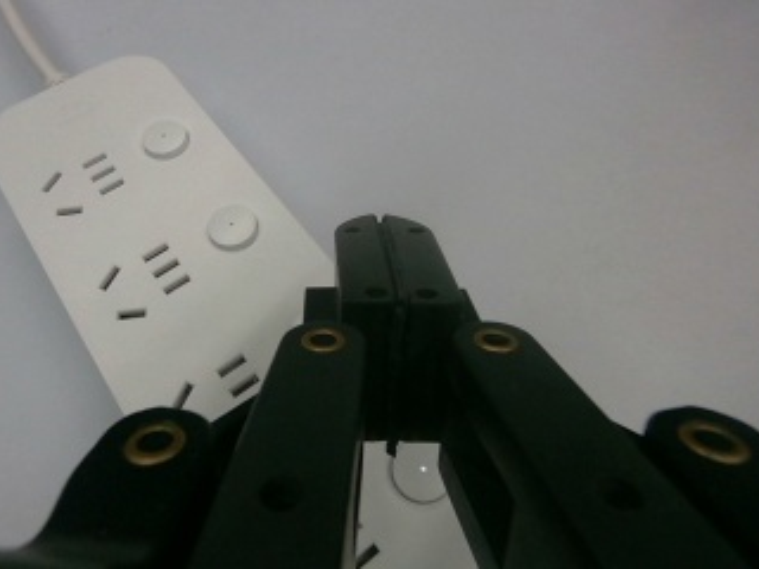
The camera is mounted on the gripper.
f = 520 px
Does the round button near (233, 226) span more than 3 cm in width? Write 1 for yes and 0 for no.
0

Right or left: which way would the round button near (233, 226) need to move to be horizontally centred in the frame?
Right.

